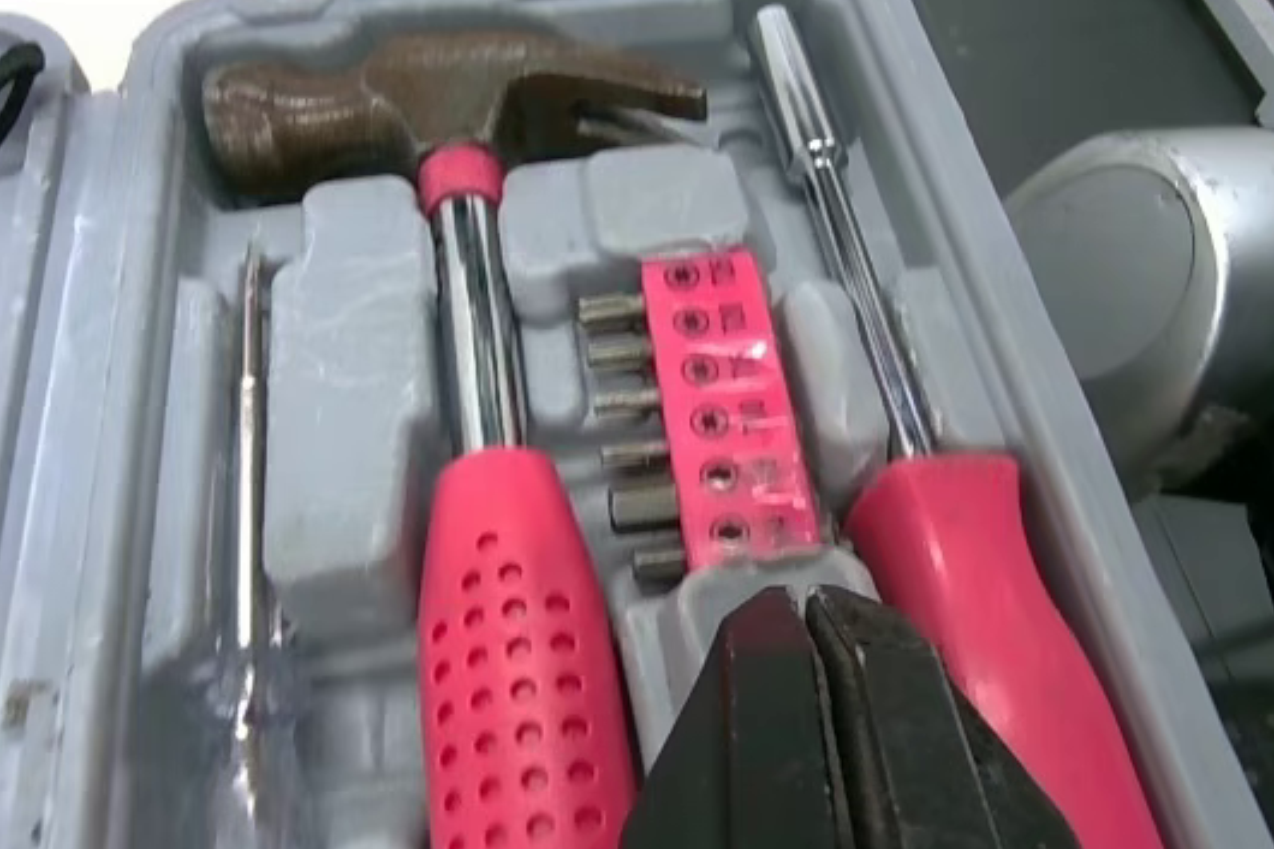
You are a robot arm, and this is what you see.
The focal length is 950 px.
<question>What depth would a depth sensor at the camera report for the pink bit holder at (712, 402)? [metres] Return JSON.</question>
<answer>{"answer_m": 0.118}</answer>
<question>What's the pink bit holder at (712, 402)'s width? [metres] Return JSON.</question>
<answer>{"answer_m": 0.016}</answer>
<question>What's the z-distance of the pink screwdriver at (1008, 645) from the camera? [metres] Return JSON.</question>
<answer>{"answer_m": 0.098}</answer>
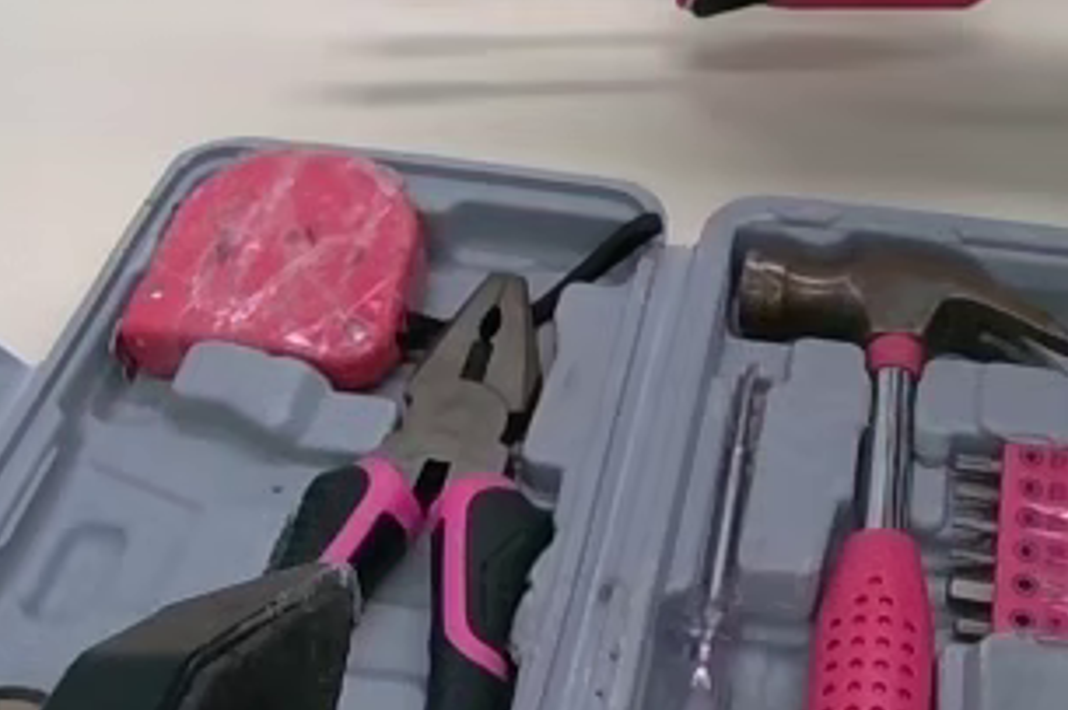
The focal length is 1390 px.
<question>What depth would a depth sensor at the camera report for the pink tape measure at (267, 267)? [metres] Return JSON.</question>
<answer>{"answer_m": 0.296}</answer>
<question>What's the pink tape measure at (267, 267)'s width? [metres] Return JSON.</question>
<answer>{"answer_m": 0.058}</answer>
